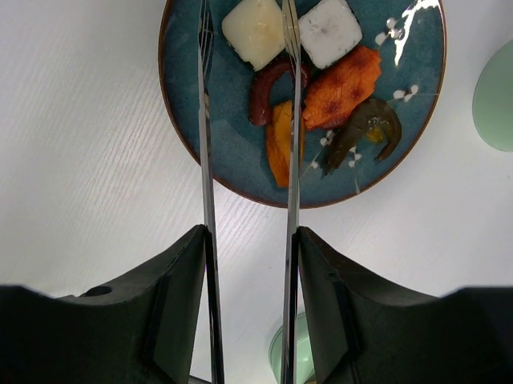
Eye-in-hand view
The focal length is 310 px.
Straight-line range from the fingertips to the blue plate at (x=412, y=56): 7.9 inches.
